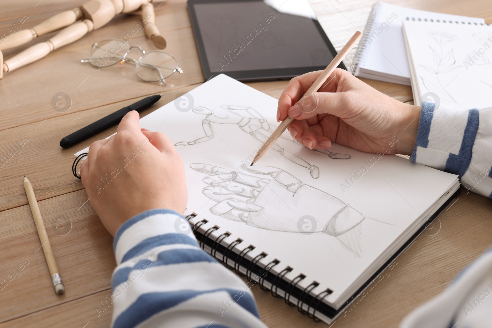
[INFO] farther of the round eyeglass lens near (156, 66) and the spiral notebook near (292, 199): The round eyeglass lens.
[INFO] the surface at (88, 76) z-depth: 66.3 centimetres.
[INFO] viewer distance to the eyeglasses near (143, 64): 68.3 centimetres.
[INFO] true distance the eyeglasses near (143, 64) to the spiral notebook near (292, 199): 29.8 centimetres.
